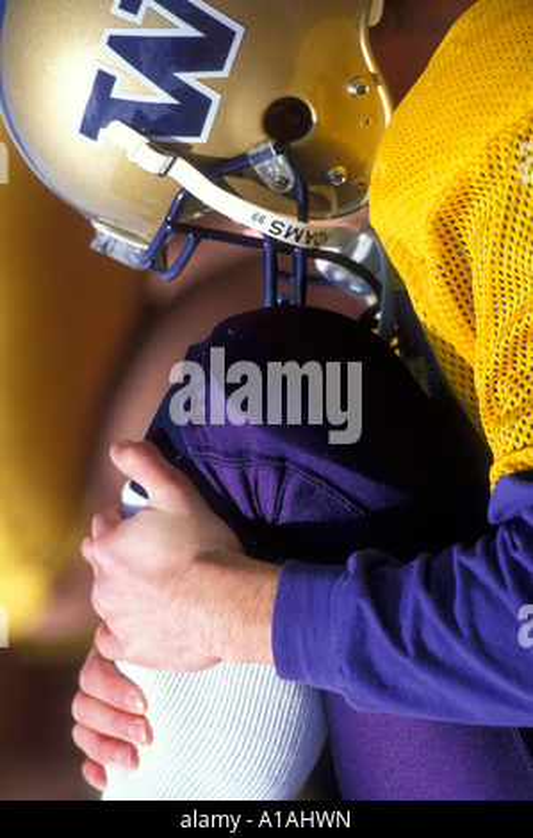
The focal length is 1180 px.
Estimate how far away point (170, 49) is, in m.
0.711
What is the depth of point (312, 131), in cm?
73.7
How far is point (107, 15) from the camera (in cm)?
71.3
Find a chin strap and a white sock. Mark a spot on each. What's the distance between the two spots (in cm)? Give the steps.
Chin strap: at (254, 214), depth ~ 72.4 cm
White sock: at (223, 737), depth ~ 67.8 cm
Gap in the image plane ~ 30.7 cm
Depth gap = 72.4 - 67.8 = 4.6 cm
Total distance = sqrt(gap in the image plane**2 + depth gap**2) = sqrt(30.7**2 + 4.6**2) = 31.0 cm
